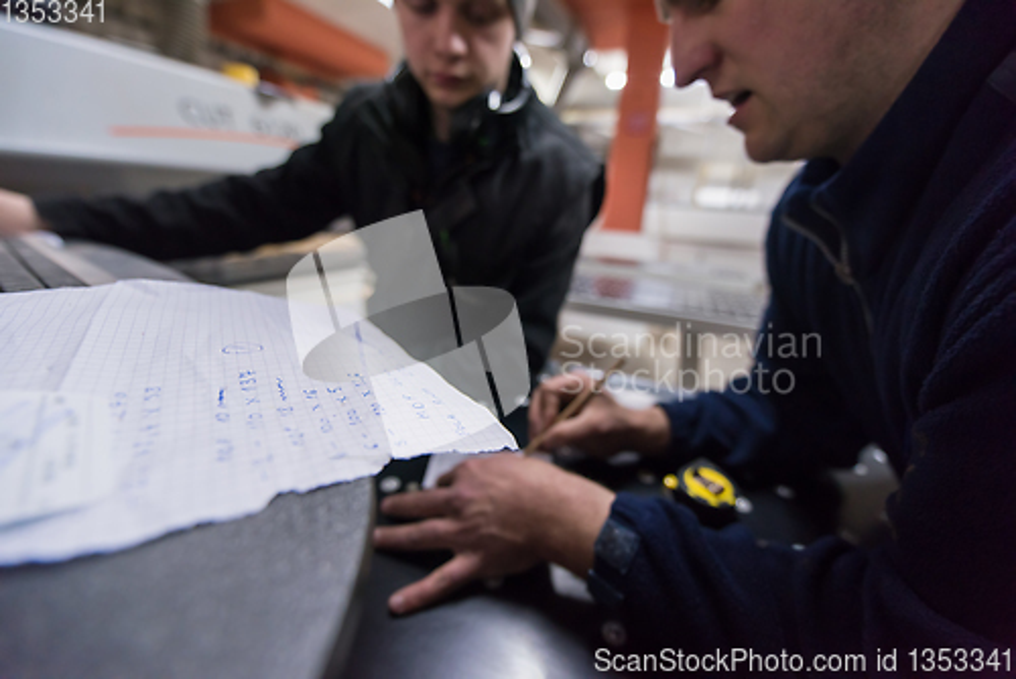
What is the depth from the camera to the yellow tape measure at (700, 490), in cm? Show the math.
Edges: (679, 470), (735, 520)
Real span across the view ≈ 8.6 cm
Span in the image = sqrt((735 - 679)^2 + (520 - 470)^2) = 75 px
Focal length ≈ 440 px
Distance from the camera = focal length * real span / span in the image = 440 * 8.6 / 75 = 50.5 cm
